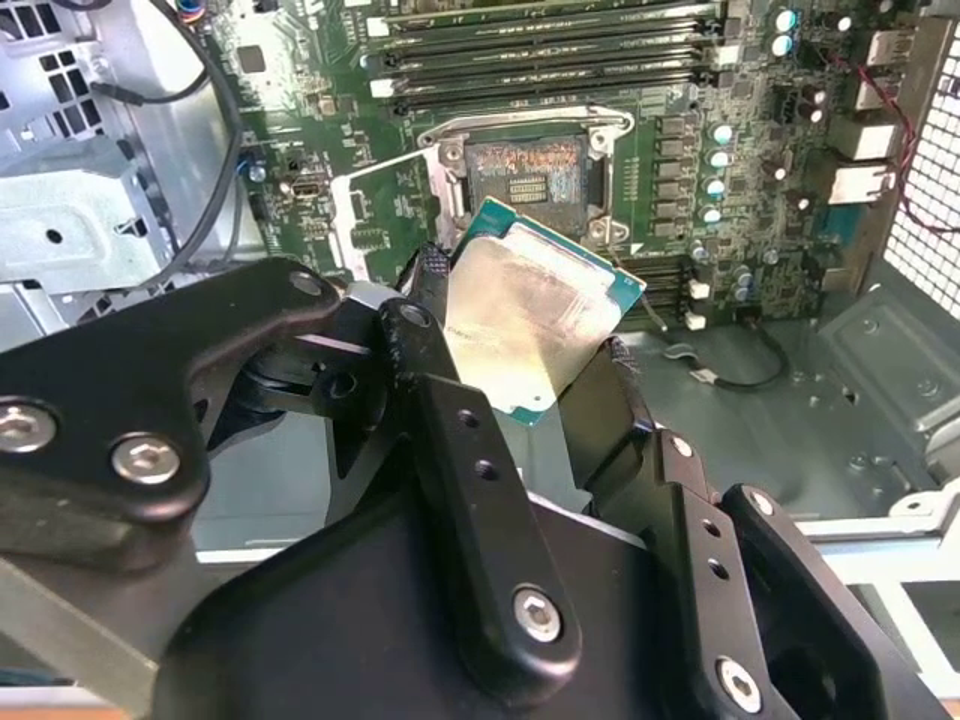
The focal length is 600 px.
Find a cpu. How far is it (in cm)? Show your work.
Pixel: (533, 314)
Edges: (449, 276), (591, 357)
Apparent span = √((591 − 449)² + (357 − 276)²) = 163 px
Physical span ≈ 4.1 cm
Distance from the camera = focal length × physical span ÷ apparent span = 600 × 4.1 ÷ 163 = 15.1 cm
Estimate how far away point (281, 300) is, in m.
0.095
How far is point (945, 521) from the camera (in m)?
0.219
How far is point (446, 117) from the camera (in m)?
0.280
